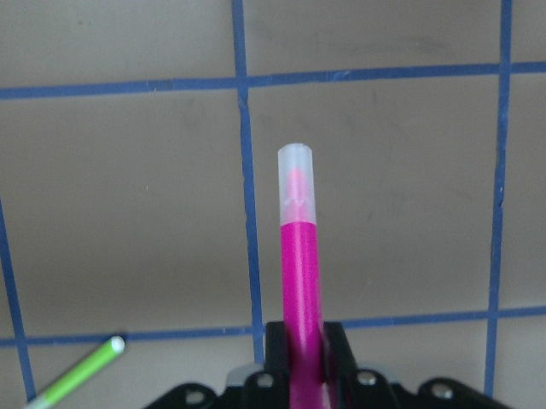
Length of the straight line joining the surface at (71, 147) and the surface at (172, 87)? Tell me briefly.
They're about 11.1 cm apart.

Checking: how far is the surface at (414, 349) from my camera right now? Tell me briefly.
It's about 40.6 cm away.

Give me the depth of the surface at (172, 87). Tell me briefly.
About 35.9 cm from the camera.

